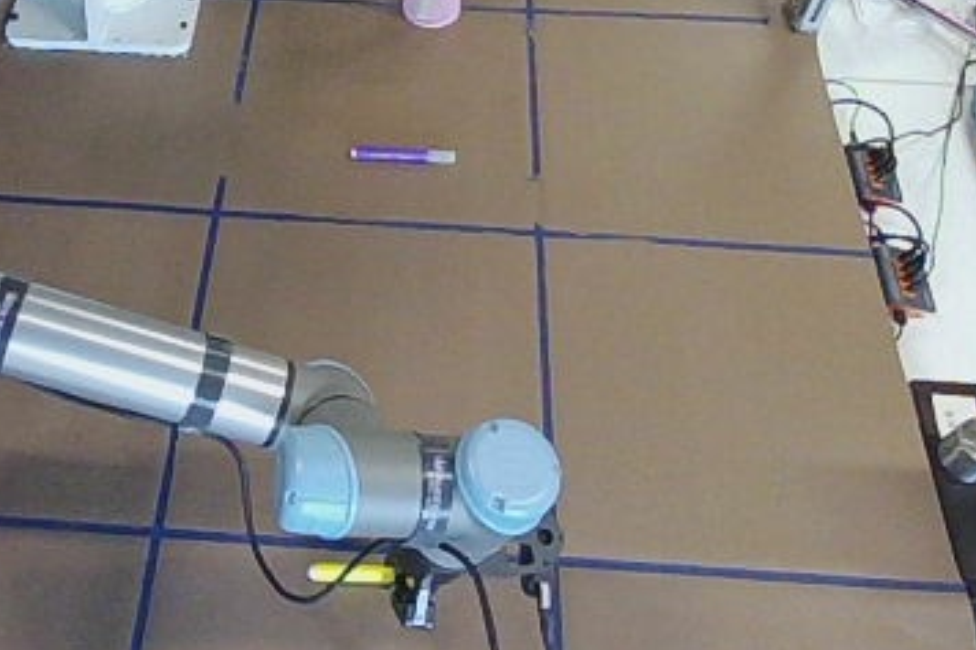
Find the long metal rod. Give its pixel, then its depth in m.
(925, 9), 1.601 m
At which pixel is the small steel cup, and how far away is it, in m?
(971, 453), 1.080 m
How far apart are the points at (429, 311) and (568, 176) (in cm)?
27.4
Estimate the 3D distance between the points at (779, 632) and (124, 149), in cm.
92.8
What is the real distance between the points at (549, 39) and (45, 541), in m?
0.94
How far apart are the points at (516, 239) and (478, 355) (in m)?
0.17
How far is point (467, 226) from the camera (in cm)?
124.9
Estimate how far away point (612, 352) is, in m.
1.15
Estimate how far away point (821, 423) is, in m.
1.09
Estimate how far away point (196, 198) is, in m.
1.27
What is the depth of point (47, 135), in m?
1.33
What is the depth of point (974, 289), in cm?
131.7
